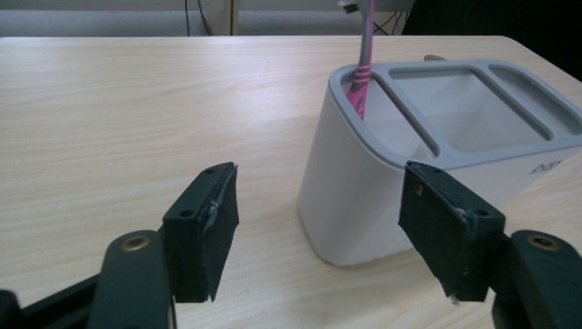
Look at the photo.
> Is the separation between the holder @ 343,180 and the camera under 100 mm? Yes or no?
no
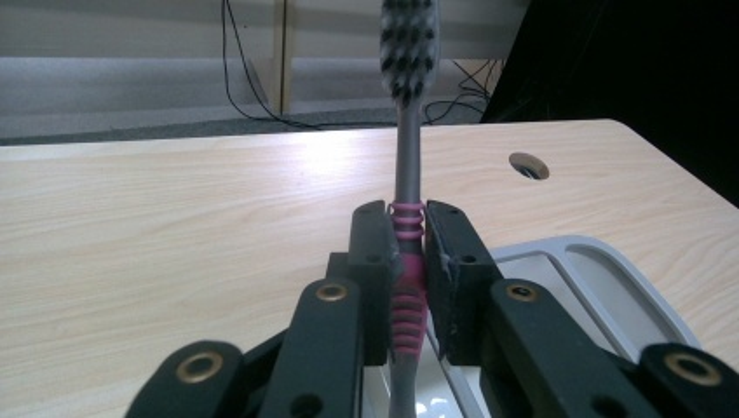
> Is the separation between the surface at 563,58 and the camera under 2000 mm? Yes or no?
yes
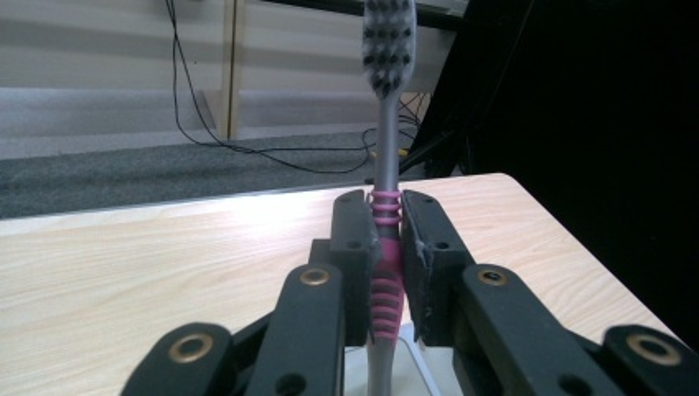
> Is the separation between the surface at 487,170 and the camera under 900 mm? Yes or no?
no
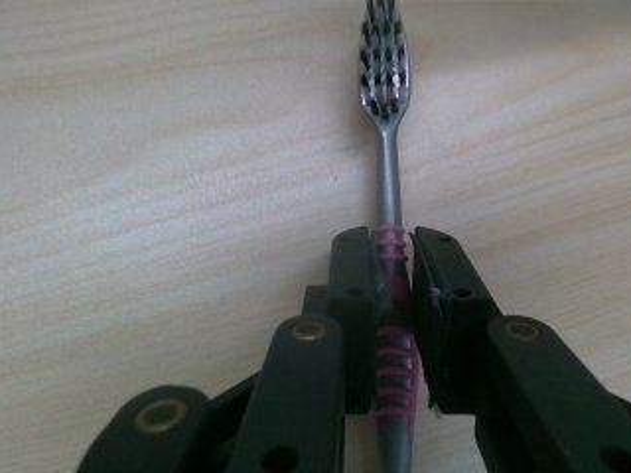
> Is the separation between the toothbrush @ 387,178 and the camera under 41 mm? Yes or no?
no
